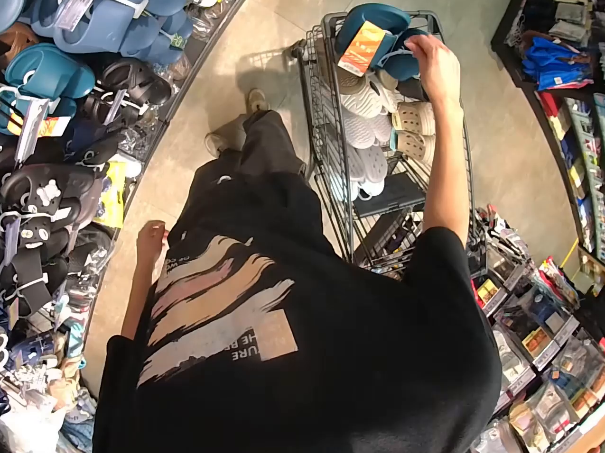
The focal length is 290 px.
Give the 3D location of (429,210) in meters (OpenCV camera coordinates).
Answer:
(0.206, -0.024, 0.440)

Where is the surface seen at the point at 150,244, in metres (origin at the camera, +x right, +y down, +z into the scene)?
(-0.349, 0.046, 0.611)

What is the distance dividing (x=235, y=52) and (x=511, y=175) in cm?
215.0

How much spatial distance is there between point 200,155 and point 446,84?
4.059 feet

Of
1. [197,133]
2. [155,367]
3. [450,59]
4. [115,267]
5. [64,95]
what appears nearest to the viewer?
[155,367]

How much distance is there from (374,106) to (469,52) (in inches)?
49.33

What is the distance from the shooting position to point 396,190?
98.4 cm

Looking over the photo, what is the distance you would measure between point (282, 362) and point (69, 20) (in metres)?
0.49

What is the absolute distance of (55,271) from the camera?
2.000 feet

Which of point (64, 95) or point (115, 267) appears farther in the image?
point (115, 267)

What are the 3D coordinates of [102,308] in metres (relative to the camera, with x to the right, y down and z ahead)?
(-1.388, 0.615, 1.649)

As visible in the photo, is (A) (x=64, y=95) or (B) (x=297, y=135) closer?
(A) (x=64, y=95)

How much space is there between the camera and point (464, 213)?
417 millimetres

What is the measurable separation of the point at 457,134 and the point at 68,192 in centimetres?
82.7

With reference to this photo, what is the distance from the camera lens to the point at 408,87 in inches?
31.41

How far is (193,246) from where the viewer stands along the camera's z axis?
1.300 feet

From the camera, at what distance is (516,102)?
5.306 feet

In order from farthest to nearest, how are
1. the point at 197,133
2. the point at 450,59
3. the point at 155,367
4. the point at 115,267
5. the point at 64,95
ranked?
the point at 115,267, the point at 197,133, the point at 64,95, the point at 450,59, the point at 155,367

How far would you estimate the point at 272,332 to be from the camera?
0.838 feet

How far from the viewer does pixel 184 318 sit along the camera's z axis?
282mm

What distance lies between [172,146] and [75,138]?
66.2 centimetres

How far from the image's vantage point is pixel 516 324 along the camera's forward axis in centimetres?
83.2
